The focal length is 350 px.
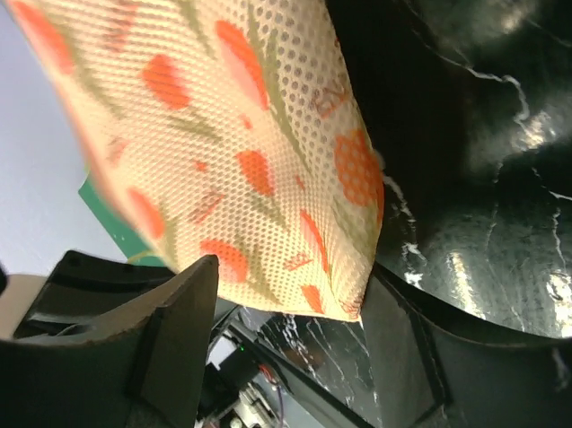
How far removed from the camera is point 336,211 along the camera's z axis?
121mm

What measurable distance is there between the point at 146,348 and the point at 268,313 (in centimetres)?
35.8

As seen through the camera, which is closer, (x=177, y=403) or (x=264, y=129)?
(x=177, y=403)

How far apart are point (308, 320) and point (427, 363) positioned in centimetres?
25.8

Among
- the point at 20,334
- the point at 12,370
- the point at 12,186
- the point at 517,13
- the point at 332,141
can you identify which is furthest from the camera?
the point at 12,186

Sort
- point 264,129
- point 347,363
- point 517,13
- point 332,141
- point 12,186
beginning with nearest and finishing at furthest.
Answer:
1. point 517,13
2. point 332,141
3. point 264,129
4. point 347,363
5. point 12,186

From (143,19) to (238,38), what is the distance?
48mm

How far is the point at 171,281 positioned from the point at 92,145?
10.1cm

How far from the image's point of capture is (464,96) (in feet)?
0.326

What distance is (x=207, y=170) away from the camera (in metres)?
0.159

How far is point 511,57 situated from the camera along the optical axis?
0.085 metres

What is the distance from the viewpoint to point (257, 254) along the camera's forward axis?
0.566 feet

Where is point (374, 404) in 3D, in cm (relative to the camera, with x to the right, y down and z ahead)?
(8.0, 17.4, 31.6)

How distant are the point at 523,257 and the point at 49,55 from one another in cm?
20.2

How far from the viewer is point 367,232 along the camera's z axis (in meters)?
0.120

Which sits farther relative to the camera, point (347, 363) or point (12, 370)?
point (347, 363)

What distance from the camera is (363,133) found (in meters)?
0.111

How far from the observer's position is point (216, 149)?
0.154 meters

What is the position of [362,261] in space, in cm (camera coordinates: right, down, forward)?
(2.7, 1.7, 12.4)

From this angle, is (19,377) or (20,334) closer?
(19,377)

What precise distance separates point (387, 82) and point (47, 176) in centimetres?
77.1

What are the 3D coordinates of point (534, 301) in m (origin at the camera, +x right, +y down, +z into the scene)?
(0.086, 0.030, 0.120)

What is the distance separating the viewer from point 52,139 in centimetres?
69.3
